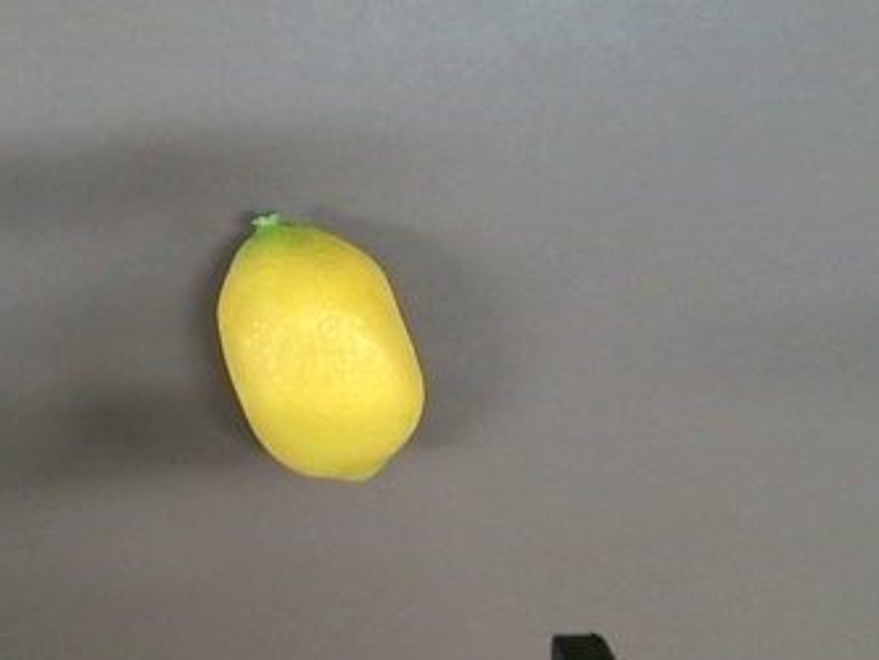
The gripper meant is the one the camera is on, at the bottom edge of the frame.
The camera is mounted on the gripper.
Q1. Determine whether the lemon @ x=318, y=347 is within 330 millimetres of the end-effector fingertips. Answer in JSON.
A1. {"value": true}

